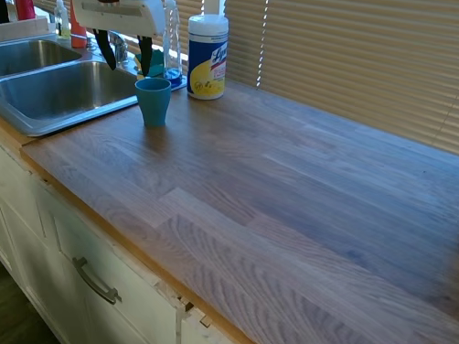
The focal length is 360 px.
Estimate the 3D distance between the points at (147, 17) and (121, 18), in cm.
6.4
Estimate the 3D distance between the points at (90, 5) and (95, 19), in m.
0.03
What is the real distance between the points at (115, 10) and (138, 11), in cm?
5.4
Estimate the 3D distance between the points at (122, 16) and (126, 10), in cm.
1.6
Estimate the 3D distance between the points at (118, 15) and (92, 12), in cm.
6.4
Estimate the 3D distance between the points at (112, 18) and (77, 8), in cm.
8.6
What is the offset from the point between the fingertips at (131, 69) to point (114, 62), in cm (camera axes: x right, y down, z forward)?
-3.8, -1.6, 0.8
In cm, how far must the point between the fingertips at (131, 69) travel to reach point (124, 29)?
10.6
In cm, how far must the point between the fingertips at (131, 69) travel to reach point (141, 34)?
10.9
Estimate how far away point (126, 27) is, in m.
0.70
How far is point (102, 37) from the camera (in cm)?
75.9
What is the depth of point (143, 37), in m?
0.71
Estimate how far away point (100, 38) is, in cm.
76.7
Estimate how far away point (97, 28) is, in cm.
75.2
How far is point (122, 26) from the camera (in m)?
0.70
